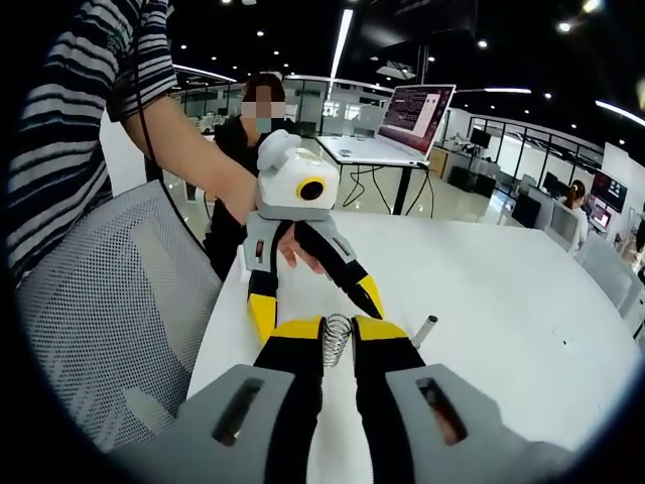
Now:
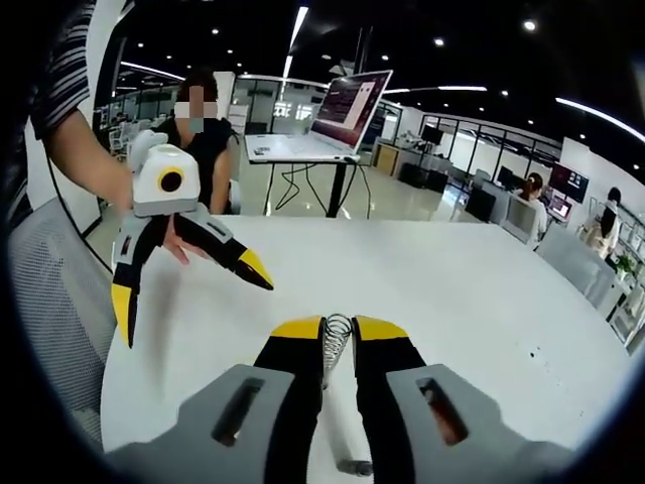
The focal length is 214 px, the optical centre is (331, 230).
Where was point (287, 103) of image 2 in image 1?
[335, 103]
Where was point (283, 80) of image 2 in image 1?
[331, 80]
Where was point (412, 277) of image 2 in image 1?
[474, 271]
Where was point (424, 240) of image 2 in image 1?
[481, 241]
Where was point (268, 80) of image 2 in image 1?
[316, 80]
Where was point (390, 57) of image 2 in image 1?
[436, 59]
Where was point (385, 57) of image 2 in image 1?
[431, 59]
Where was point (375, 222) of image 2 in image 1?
[439, 223]
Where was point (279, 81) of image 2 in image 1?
[327, 81]
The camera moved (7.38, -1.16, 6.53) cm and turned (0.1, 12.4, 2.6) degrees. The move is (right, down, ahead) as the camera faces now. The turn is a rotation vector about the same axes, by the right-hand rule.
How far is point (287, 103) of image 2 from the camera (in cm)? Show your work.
In image 1: (335, 103)
Lens distortion: too large to triangulate
Estimated depth ~ 466.5 cm
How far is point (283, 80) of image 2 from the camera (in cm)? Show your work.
In image 1: (331, 80)
Lens distortion: too large to triangulate
Estimated depth ~ 440.4 cm
